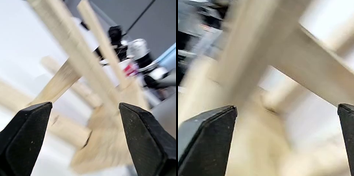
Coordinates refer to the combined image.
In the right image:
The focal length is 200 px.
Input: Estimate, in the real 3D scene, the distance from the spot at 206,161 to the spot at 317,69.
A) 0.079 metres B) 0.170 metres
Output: A)
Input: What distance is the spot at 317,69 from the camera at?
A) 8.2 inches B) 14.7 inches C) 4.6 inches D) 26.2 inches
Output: C)
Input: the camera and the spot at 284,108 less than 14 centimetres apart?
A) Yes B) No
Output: B)
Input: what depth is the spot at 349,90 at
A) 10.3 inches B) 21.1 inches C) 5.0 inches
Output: C)
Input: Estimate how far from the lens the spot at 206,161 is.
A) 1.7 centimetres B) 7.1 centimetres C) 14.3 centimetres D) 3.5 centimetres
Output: B)
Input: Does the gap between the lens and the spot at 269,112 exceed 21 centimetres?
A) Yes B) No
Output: A)
